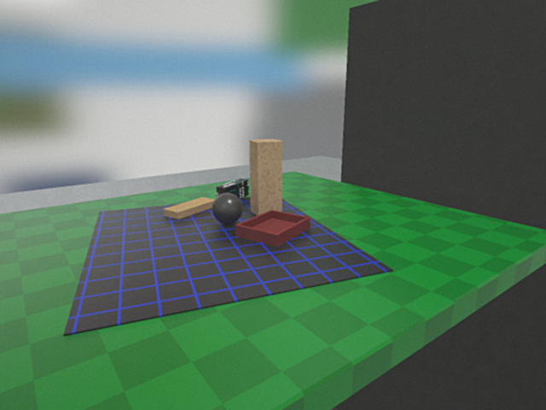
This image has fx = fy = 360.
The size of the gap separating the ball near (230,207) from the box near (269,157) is 0.03 m.
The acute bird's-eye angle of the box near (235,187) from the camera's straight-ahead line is 28 degrees.
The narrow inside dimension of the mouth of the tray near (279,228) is 0.06 m.
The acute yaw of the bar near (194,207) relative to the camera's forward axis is 34 degrees.
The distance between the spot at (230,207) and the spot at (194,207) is 0.09 m.
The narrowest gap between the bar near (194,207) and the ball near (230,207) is 0.05 m.
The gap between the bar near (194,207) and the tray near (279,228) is 0.11 m.
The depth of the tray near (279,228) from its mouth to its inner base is 0.01 m.
